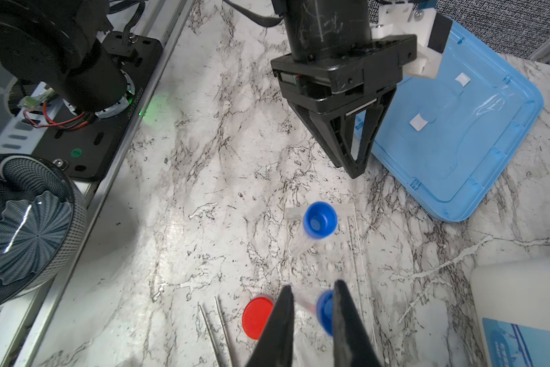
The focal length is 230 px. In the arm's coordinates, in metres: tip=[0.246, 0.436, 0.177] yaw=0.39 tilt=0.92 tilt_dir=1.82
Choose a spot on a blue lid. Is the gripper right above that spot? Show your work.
Blue lid: at (320, 219)
Where the gripper would land: (278, 288)
Error right in the image ≈ 0.007 m
Error up in the image ≈ 0.031 m
Image right, in the arm's axes = (cos(yaw), sin(yaw)) = (cos(0.39), sin(0.39)) = (0.925, 0.380)
Image up, in the arm's axes = (-sin(yaw), cos(yaw)) = (-0.380, 0.925)
Move = error right * image right + error up * image up = 0.007 * (0.925, 0.380) + 0.031 * (-0.380, 0.925) = (-0.005, 0.031) m
New position = tip + move = (0.246, 0.436) + (-0.005, 0.031) = (0.241, 0.467) m
Length of the move = sqrt((-0.005)^2 + 0.031^2) = 0.031 m
Lined up (within 0.02 m)? 0.031 >= 0.02, so no
